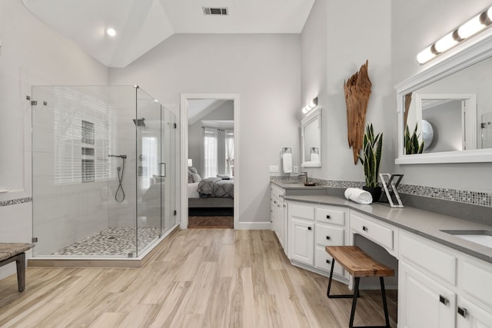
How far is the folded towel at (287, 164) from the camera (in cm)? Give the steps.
Opposite edges: (286, 153), (287, 173)
Real size ≈ 33.5 cm
Apparent size = √((287 − 286)² + (173 − 153)²) = 20 px
Focal length ≈ 250 px
Depth = focal length × real size ÷ apparent size = 250 × 33.5 ÷ 20 = 418.8 cm
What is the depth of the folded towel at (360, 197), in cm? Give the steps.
Opposite edges: (344, 192), (372, 200)
Real size ≈ 26.6 cm
Apparent size = √((372 − 344)² + (200 − 192)²) = 29 px
Depth = focal length × real size ÷ apparent size = 250 × 26.6 ÷ 29 = 229.3 cm
